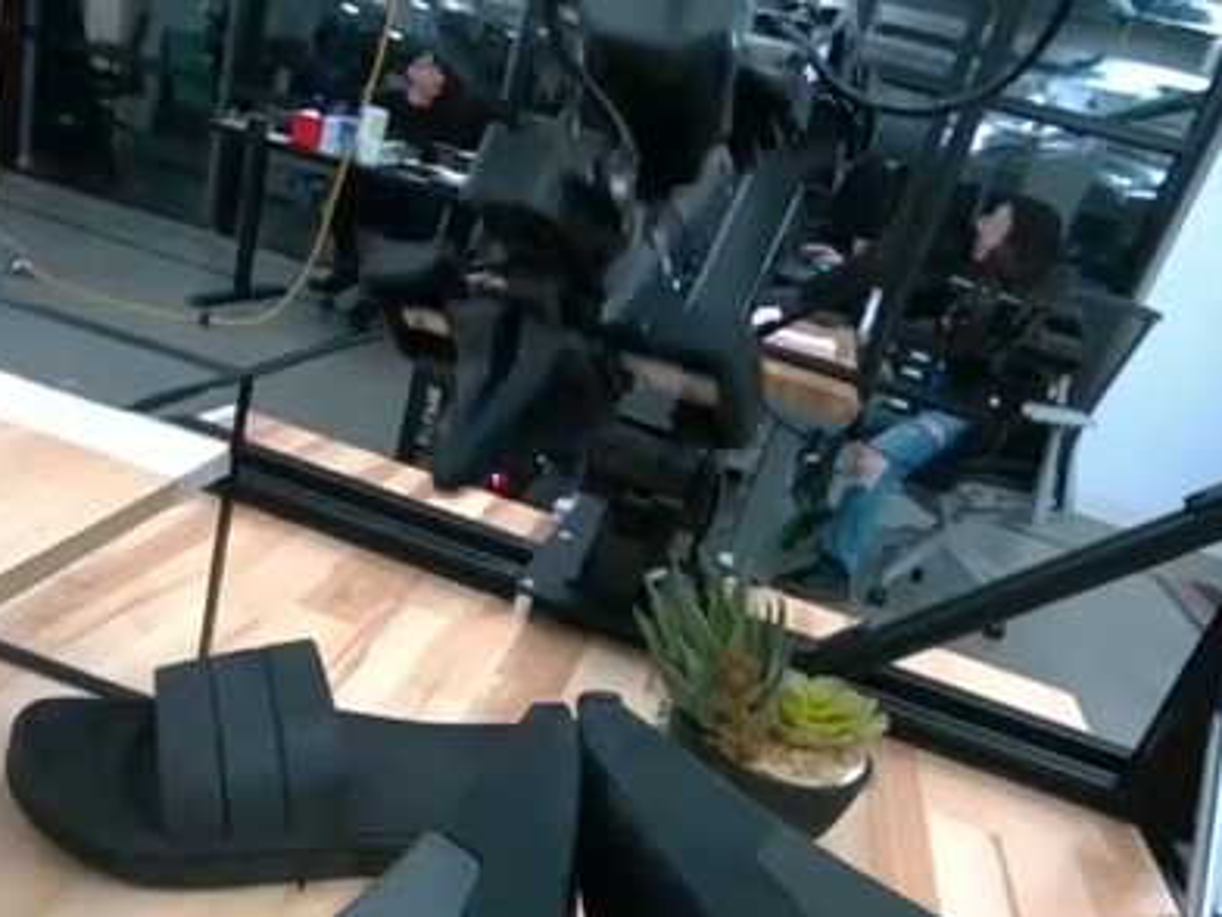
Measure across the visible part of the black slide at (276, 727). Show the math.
Physical size ≈ 10.1 cm
Edges: (270, 646), (287, 876)
Size in pixels = √((287 - 270)² + (876 - 646)²) = 231 px
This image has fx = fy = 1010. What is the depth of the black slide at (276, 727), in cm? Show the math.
Distance from the camera = focal length · physical size / size in pixels = 1010 · 10.1 / 231 = 44.2 cm
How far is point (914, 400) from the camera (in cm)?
244.6
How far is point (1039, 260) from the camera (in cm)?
243.4
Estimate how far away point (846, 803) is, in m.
0.511
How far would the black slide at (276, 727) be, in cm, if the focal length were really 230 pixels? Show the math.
Distance from the camera = focal length · physical size / size in pixels = 230 · 10.1 / 231 = 10.1 cm
